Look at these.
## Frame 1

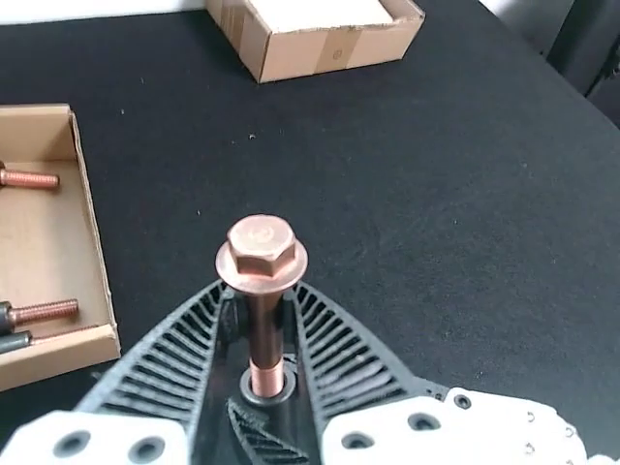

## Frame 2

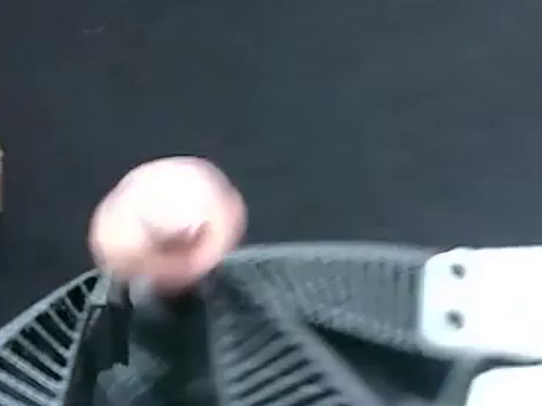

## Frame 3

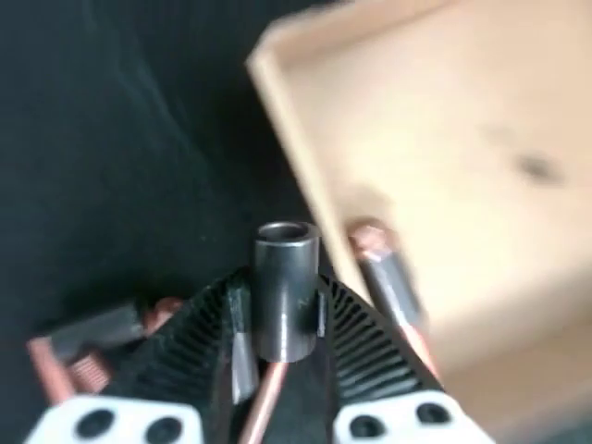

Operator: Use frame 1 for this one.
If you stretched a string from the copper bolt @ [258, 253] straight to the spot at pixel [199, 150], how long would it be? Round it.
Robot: 26 cm
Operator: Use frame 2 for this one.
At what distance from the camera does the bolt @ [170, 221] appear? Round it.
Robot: 12 cm
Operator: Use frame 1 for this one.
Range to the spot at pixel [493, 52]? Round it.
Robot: 54 cm
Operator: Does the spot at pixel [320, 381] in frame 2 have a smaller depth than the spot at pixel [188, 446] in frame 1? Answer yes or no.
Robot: no
